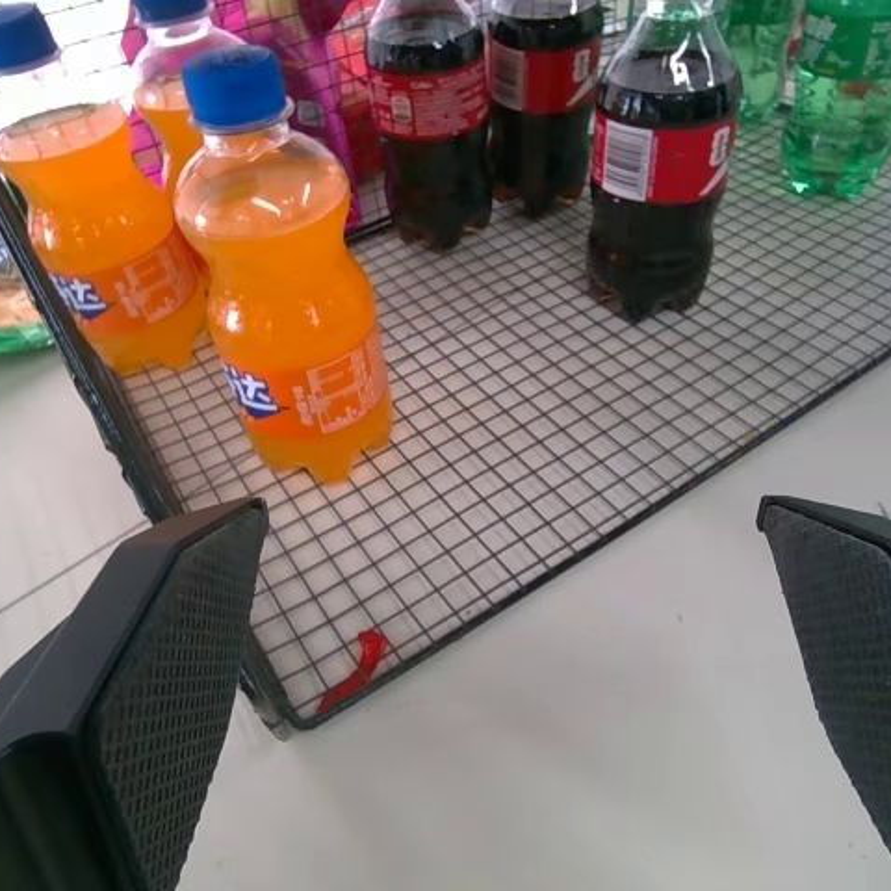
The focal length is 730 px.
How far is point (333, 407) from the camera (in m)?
0.266
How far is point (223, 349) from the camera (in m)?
0.252
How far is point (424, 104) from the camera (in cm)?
33.9
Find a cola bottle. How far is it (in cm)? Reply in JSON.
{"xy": [667, 97], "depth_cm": 28.2}
